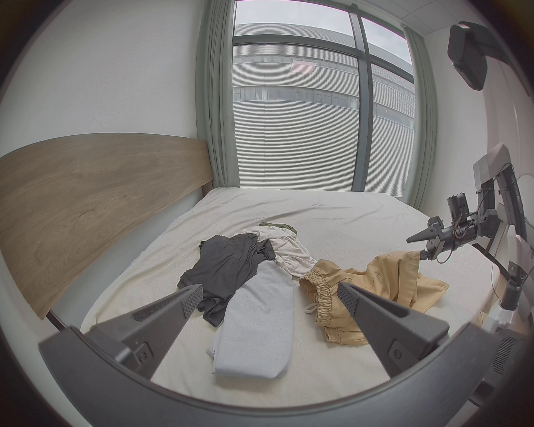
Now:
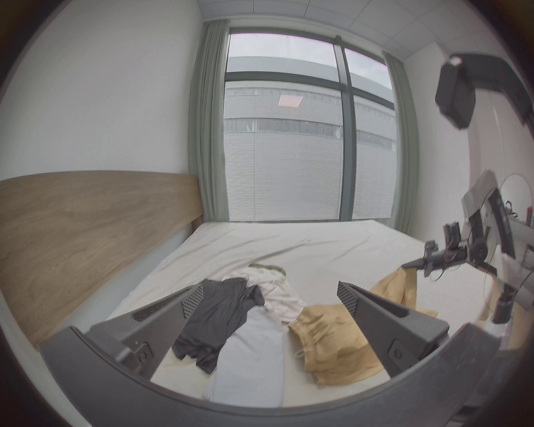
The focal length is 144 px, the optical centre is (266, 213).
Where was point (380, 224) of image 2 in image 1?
[393, 198]
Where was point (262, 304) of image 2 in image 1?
[273, 258]
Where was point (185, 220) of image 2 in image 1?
[196, 184]
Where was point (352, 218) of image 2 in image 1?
[365, 190]
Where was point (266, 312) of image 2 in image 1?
[276, 266]
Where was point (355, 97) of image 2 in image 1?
[373, 66]
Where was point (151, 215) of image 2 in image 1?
[161, 177]
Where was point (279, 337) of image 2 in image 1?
[290, 291]
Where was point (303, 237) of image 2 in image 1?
[314, 202]
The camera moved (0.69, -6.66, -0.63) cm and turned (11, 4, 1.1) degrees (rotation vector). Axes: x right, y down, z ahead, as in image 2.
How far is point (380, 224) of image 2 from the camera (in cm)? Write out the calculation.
Match in image 1: (393, 198)
Lens distortion: too large to triangulate
Estimated depth ≈ 135.0 cm
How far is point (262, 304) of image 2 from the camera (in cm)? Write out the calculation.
Match in image 1: (273, 258)
Lens distortion: too large to triangulate
Estimated depth ≈ 42.4 cm
